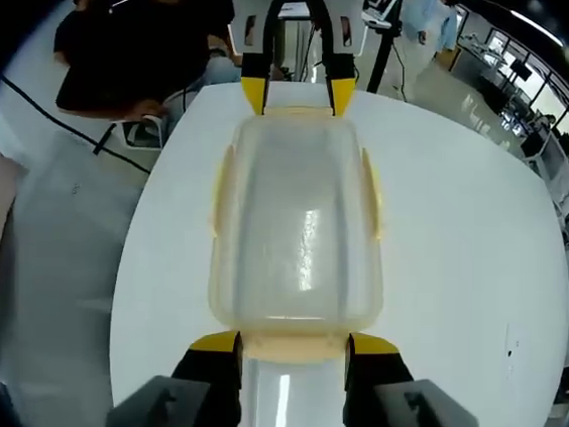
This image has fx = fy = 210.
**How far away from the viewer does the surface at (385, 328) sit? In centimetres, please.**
Approximately 17.6 centimetres

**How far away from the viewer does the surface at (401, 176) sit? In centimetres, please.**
Approximately 26.4 centimetres

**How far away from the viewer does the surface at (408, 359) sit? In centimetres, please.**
Approximately 15.7 centimetres

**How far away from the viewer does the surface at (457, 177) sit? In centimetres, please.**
Approximately 27.0 centimetres

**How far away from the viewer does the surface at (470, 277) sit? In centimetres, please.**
Approximately 19.4 centimetres

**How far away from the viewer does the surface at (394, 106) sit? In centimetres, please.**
Approximately 34.8 centimetres

